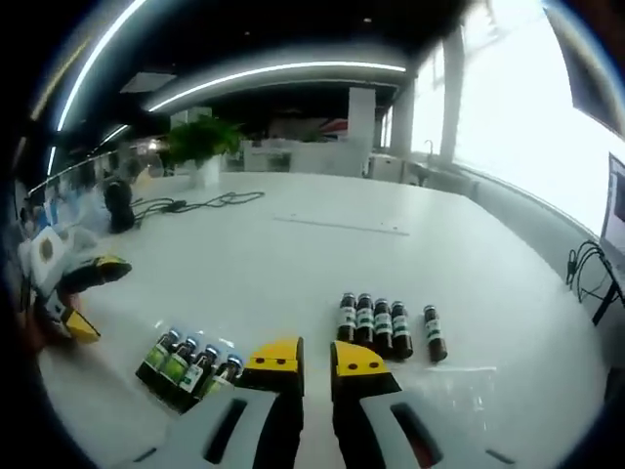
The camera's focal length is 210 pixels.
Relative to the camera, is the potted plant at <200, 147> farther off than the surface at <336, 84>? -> nope
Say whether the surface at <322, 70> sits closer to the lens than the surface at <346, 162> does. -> nope
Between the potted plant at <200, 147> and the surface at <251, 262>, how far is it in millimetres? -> 611 millimetres
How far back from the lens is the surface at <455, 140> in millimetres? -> 1625 millimetres
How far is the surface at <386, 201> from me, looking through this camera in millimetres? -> 616 millimetres
